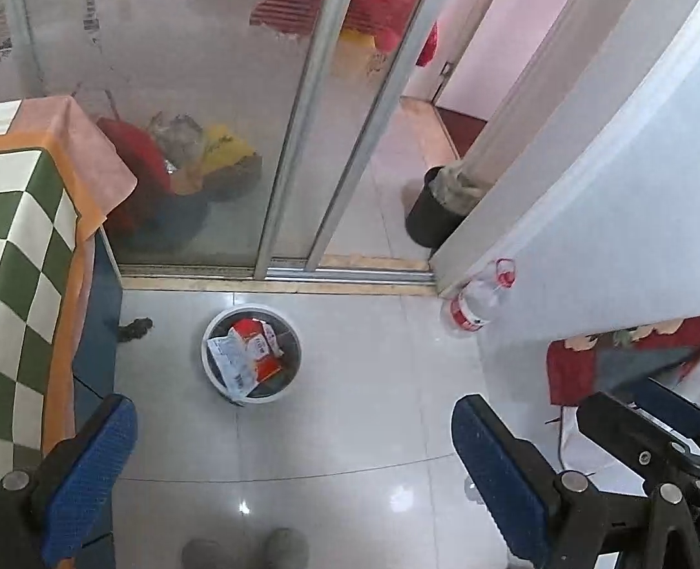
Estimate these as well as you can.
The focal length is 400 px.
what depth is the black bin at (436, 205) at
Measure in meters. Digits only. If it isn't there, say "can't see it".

1.39

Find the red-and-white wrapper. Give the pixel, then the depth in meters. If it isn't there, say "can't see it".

(245, 354), 0.86 m

